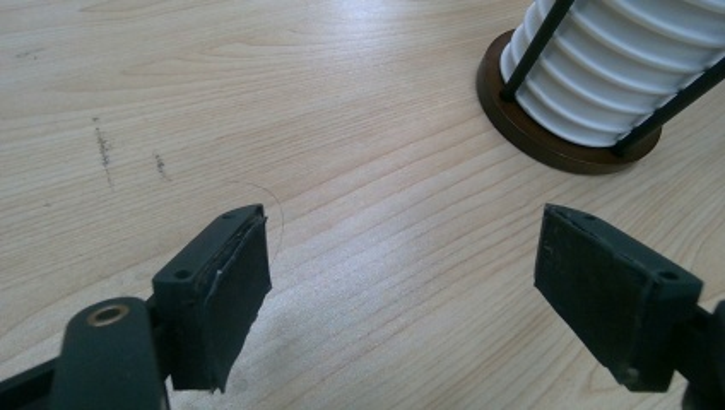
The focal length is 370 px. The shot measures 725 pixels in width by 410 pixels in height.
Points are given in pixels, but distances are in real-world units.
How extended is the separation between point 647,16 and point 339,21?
15.8cm

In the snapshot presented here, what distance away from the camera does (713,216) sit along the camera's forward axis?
0.193m

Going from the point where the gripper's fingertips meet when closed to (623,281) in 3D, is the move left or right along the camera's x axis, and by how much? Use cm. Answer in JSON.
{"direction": "right", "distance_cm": 4.0}

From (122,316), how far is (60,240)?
116mm

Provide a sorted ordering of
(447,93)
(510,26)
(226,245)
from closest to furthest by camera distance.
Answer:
(226,245) < (447,93) < (510,26)

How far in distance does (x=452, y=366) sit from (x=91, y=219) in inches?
6.17

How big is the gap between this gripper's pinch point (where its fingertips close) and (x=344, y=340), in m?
0.056

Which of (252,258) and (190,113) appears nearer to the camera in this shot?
(252,258)

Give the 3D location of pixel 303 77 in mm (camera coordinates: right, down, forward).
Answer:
(-33, -70, 204)

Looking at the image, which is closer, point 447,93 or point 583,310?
point 583,310

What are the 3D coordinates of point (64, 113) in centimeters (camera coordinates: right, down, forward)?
(-14.0, -4.3, 17.3)

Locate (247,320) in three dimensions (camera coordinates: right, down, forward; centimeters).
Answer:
(-2.6, 2.6, 8.5)

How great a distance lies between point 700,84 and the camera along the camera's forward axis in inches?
5.91

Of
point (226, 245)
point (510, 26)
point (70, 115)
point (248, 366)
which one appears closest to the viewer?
point (226, 245)

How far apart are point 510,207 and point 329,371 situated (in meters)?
0.113

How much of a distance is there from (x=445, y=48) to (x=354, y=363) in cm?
19.0

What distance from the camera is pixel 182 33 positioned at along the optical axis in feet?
0.679

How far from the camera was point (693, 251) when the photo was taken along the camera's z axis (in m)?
0.180

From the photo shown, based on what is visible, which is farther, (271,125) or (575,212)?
(271,125)

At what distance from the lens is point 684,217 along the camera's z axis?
0.191m

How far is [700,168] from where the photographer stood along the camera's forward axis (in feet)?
0.685

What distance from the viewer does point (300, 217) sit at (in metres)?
0.164

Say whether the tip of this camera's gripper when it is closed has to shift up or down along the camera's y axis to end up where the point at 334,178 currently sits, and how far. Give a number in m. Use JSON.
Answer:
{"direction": "up", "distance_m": 0.020}

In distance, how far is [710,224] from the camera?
0.624ft

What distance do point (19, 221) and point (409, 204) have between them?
16.1cm

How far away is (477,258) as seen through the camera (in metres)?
0.166

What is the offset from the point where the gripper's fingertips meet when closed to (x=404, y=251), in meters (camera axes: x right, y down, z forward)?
(0.009, 0.013, 0.050)
